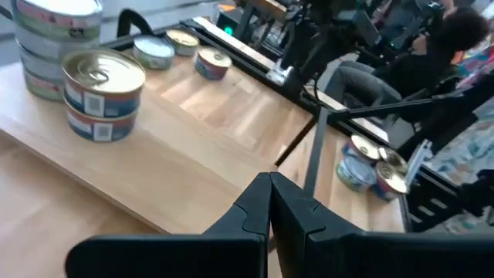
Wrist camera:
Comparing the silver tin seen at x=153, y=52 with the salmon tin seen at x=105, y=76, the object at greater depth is the silver tin.
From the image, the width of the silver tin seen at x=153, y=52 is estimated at 80 millimeters.
